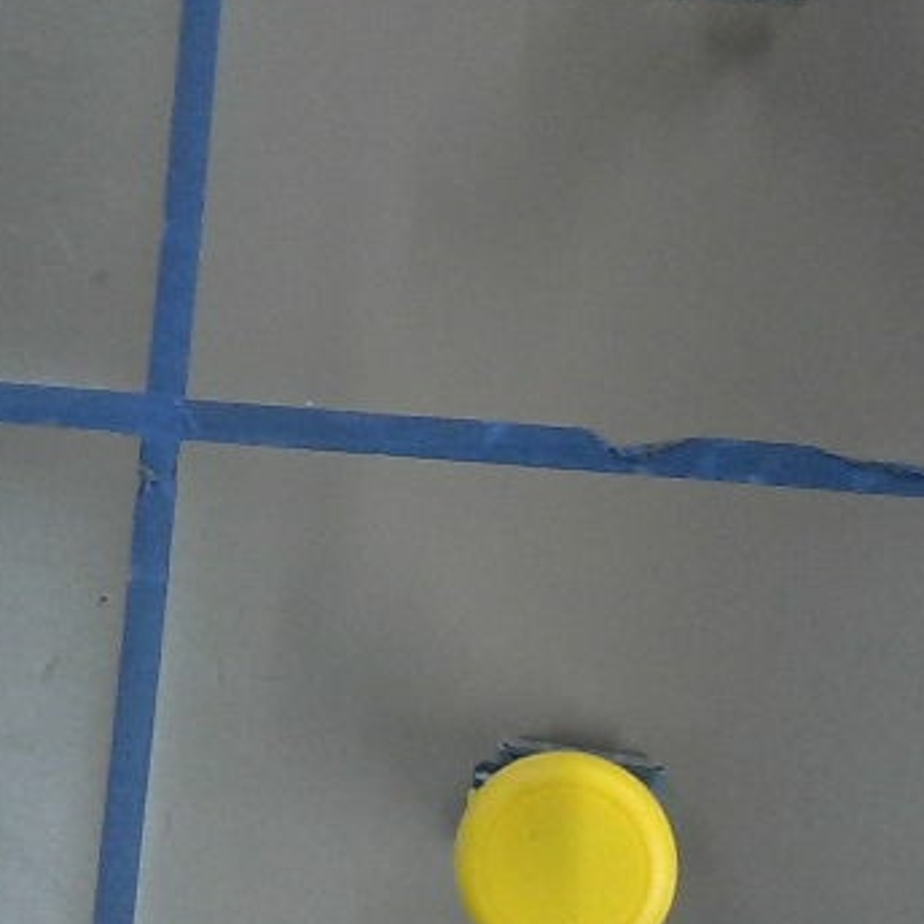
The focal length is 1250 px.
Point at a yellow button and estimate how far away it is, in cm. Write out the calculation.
Position in the image: (568, 855)
Edge pixels: (460, 890), (671, 837)
Size in pixels = √((671 − 460)² + (890 − 837)²) = 218 px
Physical size ≈ 4.4 cm
Distance from the camera = focal length × physical size / size in pixels = 1250 × 4.4 / 218 = 25.2 cm
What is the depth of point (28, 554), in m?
0.305
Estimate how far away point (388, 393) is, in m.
0.296
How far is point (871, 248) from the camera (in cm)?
28.4
